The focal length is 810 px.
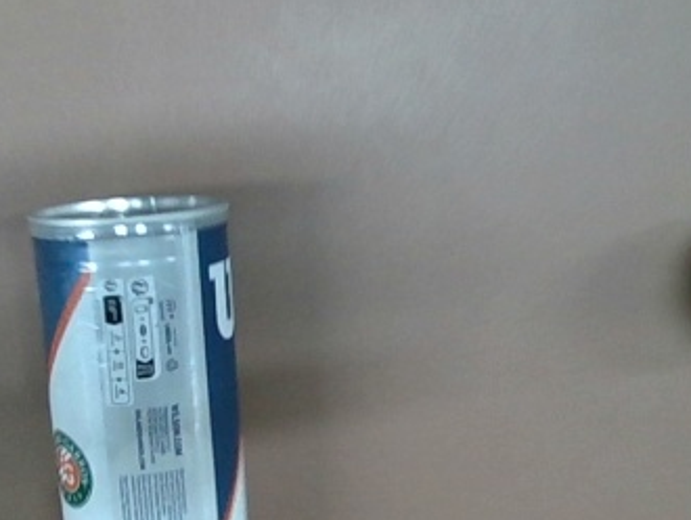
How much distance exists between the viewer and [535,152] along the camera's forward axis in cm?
34.8

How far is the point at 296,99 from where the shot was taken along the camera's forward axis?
33.5cm

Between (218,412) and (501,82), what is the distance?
0.176 meters

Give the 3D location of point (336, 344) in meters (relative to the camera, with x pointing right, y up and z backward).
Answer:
(-0.004, -0.037, -0.355)

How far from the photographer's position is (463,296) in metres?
0.356

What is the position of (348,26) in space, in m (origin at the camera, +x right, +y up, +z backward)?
(0.001, 0.094, -0.332)

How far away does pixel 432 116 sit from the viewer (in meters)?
0.341

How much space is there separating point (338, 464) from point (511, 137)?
0.162 meters

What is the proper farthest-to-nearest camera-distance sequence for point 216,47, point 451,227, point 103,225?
point 451,227 > point 216,47 > point 103,225

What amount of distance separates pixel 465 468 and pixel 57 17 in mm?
261

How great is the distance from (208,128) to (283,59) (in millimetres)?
41

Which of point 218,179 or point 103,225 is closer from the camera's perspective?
point 103,225

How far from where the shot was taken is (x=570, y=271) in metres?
0.359

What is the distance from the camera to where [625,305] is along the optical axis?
36.4 centimetres

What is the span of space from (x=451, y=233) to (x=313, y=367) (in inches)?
3.28

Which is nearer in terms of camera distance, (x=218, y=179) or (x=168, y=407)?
(x=168, y=407)

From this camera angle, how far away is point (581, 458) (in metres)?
0.375

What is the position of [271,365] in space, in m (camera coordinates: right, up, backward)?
(-0.033, -0.047, -0.354)

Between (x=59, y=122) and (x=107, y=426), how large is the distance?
129mm

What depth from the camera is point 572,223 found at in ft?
1.164

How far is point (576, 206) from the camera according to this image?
354mm

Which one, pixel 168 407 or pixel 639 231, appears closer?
pixel 168 407

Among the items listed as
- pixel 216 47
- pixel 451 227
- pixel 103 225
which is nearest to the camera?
pixel 103 225
